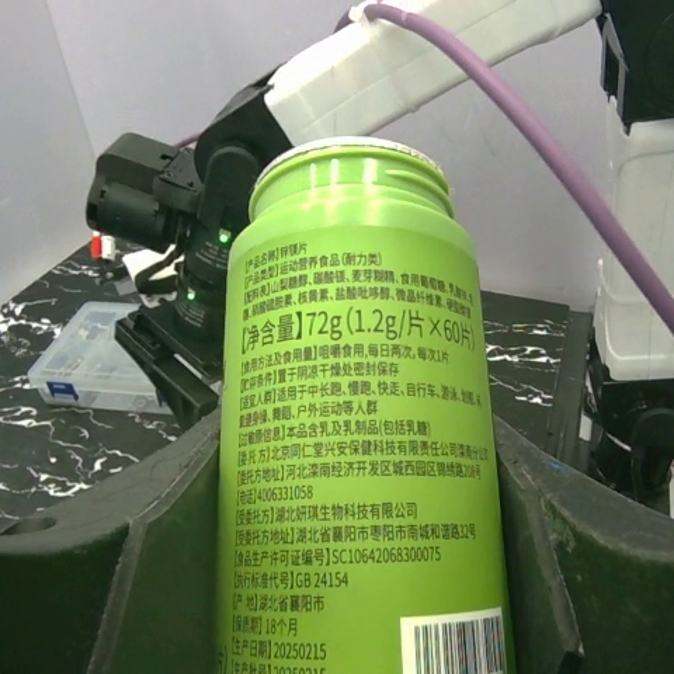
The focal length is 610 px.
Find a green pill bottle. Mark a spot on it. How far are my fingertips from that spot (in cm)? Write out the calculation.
Where the fingertips would meet: pixel (358, 415), depth ≈ 14.9 cm
Green pill bottle: pixel (360, 534), depth ≈ 8.2 cm
Forward = object depth - fingertip depth = 8.2 - 14.9 = -6.7 cm
Right of the fingertips ≈ 0.1 cm
Down from the fingertips ≈ 0.8 cm
Straight-line distance = √(forward² + right² + down²) = √((-6.7)² + 0.1² + 0.8²) = 6.7 cm
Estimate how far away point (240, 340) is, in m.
0.102
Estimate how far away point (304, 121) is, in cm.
34.4
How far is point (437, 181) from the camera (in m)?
0.115
